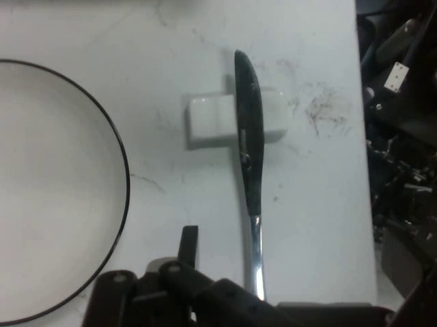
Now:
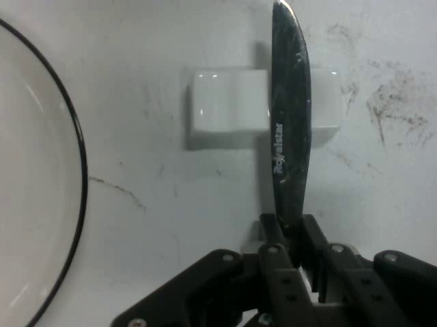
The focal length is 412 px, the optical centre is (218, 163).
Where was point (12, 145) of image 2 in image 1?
[73, 155]
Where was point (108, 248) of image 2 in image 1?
[141, 218]
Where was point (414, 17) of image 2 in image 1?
[334, 50]
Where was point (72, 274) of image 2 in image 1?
[119, 237]
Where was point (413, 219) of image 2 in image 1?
[340, 185]
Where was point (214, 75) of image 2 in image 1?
[203, 100]
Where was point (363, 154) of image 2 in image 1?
[305, 145]
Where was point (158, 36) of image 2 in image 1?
[163, 75]
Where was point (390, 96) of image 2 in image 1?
[321, 105]
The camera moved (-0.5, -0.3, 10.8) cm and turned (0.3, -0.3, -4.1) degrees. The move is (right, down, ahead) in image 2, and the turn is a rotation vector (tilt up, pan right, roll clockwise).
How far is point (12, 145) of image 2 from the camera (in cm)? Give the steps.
Match in image 1: (73, 155)
Lens distortion: small
With the camera's turn undone = (73, 155) rotated by (-0.3, 0.3, 4.1) degrees = (76, 147)
Parallax in x = 76 − 12 = 64 px
Pixels from centre = 76 − 218 = -142 px
Depth = (focal length × move right − pixels from centre × move ahead) / parallax = (412 × (-0.5) − (-142) × 10.8) / 64 = (-206 − (-1533.6)) / 64 = 1327.6 / 64 = 20.7 cm
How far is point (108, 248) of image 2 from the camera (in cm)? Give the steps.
Match in image 1: (141, 218)
Lens distortion: small
With the camera's turn undone = (141, 218) rotated by (-0.3, 0.3, 4.1) degrees = (139, 215)
Parallax in y = 215 − 248 = -33 px
Pixels from centre = 215 − 163 = 52 px
Depth = (focal length × move down − pixels from centre × move ahead) / parallax = (412 × (-0.3) − 52 × 10.8) / (-33) = (-123.6 − 561.6) / (-33) = -685.2 / (-33) = 20.8 cm
